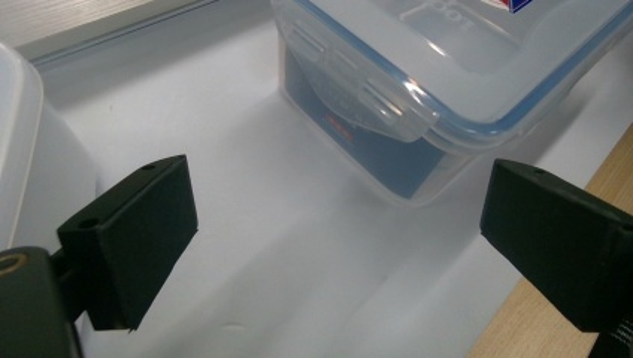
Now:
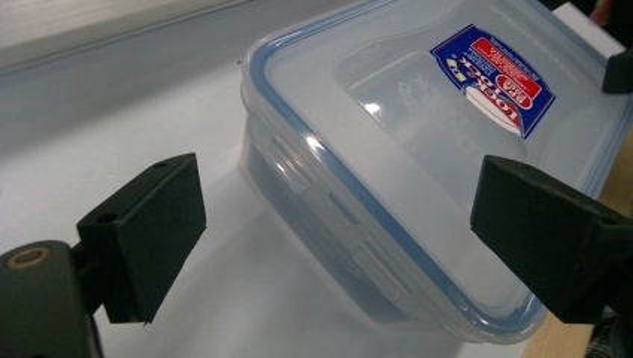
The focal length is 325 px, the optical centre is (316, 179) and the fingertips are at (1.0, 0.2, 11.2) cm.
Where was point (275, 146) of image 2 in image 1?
[298, 30]
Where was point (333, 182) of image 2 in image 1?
[337, 40]
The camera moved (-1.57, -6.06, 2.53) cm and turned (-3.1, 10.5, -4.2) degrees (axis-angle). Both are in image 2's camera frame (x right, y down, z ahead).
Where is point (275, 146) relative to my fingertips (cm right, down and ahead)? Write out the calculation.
In image 1: (298, 30)
Lens distortion: small
With the camera's turn undone = (298, 30) rotated by (3.1, -10.5, 4.2) degrees = (248, 1)
Disparity in y = 1 - 146 = -145 px
Pixels from centre = 1 - 179 = -178 px
Depth = (focal length · move down - pixels from centre · move ahead) / disparity = (325 · (-6.06) - (-178) · 2.53) / (-145) = (-1969.5 - (-450.34)) / (-145) = -1519.16 / (-145) = 10.5 cm
Right of the camera = (x - centre x) · depth / focal length = (275 - 316) · 10.5 / 325 = -1.3 cm
Down from the camera = (y - centre y) · depth / focal length = (146 - 179) · 10.5 / 325 = -1.1 cm
From the fingertips = (right, down, depth) - fingertips = (-1.3, -1.1, 10.5) - (1.0, 0.2, 11.2) = (-2.3, -1.3, -0.7) cm
Between the fingers? maybe
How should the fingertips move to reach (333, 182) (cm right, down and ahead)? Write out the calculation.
In image 1: (337, 40)
Lens distortion: small
With the camera's turn undone = (337, 40) rotated by (3.1, -10.5, 4.2) degrees = (288, 18)
Disparity in y = 18 - 182 = -164 px
Pixels from centre = 18 - 179 = -161 px
Depth = (focal length · move down - pixels from centre · move ahead) / disparity = (325 · (-6.06) - (-161) · 2.53) / (-164) = (-1969.5 - (-407.33)) / (-164) = -1562.17 / (-164) = 9.5 cm
Right of the camera = (x - centre x) · depth / focal length = (333 - 316) · 9.5 / 325 = 0.5 cm
Down from the camera = (y - centre y) · depth / focal length = (182 - 179) · 9.5 / 325 = 0.1 cm
From the fingertips = (right, down, depth) - fingertips = (0.5, 0.1, 9.5) - (1.0, 0.2, 11.2) = (-0.5, -0.1, -1.7) cm
Between the fingers? yes
